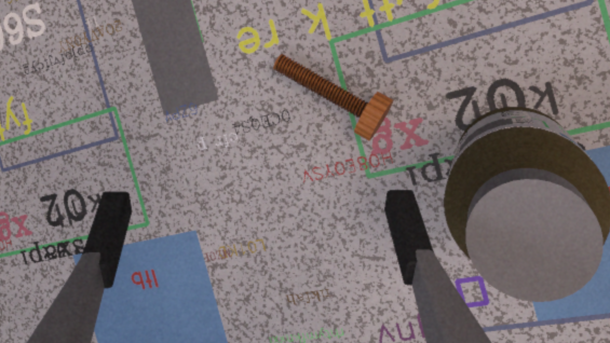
How far is the bolt at column 339, row 96 from my fingertips? Use centimeters. -> 10.0 cm
On which side, left or right, of the fingers is the bottle at column 527, row 205? -> right
What is the projected distance from the fingertips to pixel column 189, row 300 along the approach direction? Use centimeters. -> 8.0 cm
side-to-side offset of pixel column 189, row 300 from fingertips
Use centimeters. -> left by 3.5 cm
